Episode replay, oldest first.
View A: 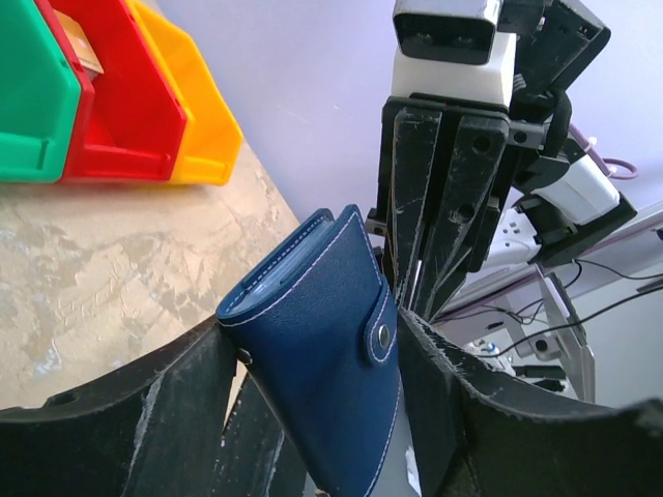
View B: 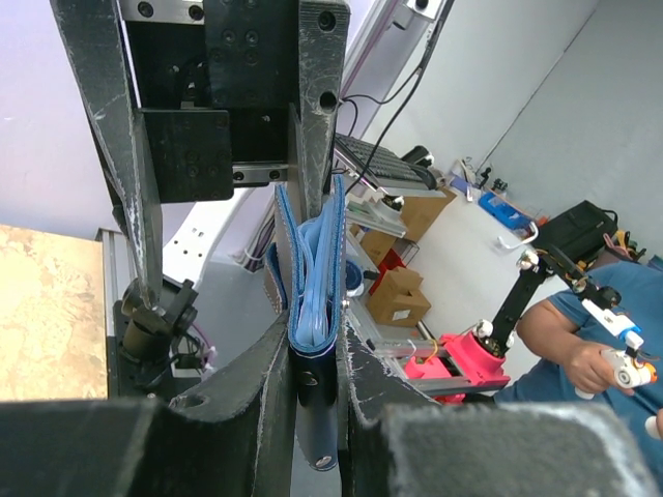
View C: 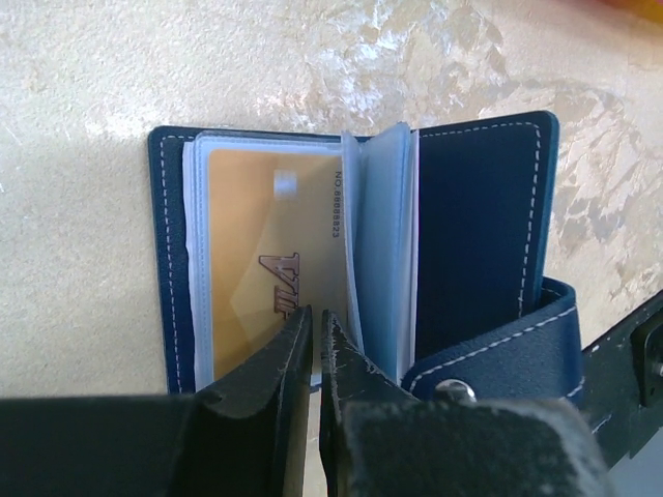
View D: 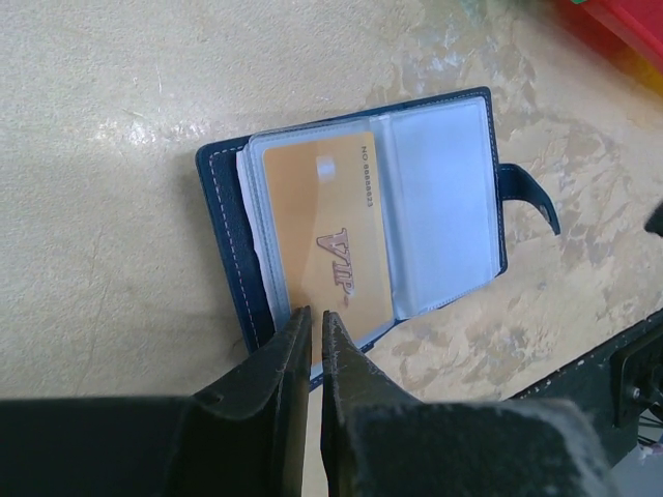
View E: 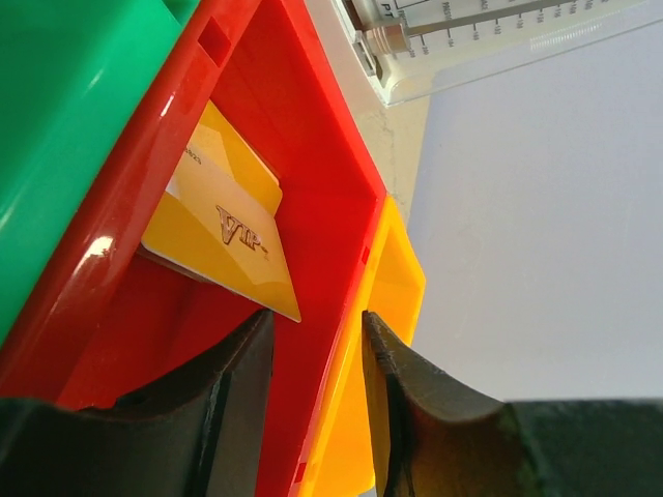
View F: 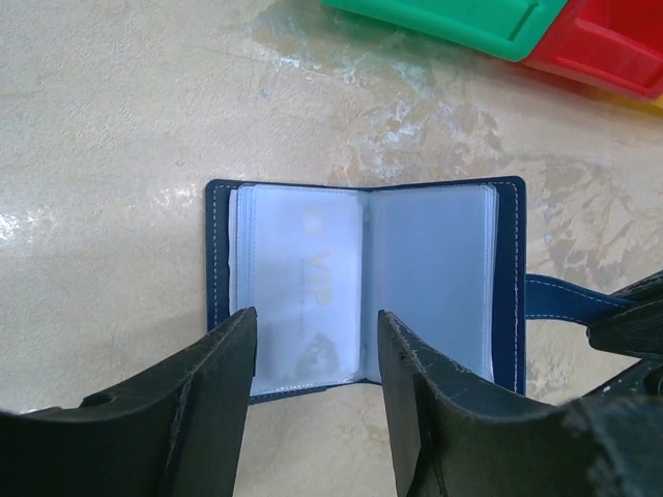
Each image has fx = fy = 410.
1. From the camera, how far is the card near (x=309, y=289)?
Around 18.8 cm.
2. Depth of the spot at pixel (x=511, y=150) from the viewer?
Around 25.8 cm.
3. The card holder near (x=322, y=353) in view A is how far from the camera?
Around 13.9 cm.
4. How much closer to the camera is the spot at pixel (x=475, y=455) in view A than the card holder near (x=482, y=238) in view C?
5.4 cm.
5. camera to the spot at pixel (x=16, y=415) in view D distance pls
Around 3.2 cm.
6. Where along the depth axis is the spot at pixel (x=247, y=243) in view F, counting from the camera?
Around 17.5 cm.
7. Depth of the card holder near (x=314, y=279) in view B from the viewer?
Around 11.8 cm.
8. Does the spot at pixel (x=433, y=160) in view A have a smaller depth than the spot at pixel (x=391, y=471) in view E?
No.
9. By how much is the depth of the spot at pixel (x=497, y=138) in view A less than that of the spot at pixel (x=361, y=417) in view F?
3.7 cm.
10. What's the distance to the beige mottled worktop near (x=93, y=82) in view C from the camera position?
Around 11.6 cm.
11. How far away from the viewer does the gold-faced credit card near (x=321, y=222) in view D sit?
Around 15.4 cm.
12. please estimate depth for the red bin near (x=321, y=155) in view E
Around 15.9 cm.
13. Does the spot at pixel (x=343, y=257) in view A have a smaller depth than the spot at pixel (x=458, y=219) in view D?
Yes.
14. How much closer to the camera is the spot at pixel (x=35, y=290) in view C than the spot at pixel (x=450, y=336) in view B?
93.8 cm.
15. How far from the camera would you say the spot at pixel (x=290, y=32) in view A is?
Around 67.2 cm.
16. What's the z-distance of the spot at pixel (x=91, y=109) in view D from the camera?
Around 12.4 cm.
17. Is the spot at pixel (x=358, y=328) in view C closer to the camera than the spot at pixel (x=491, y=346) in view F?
Yes.
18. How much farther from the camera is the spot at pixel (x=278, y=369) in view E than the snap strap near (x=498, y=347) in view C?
6.5 cm.
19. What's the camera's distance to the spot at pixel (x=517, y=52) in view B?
Around 258.7 cm.
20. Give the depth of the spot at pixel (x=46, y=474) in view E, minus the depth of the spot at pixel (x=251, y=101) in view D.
-11.4 cm.
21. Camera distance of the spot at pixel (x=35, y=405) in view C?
Around 3.3 cm.
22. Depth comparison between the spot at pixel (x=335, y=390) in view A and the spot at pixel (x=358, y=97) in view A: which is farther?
The spot at pixel (x=358, y=97) in view A.
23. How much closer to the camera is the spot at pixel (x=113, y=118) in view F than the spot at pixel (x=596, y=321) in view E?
26.0 cm.
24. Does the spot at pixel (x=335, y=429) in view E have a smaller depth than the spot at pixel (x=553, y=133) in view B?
Yes.
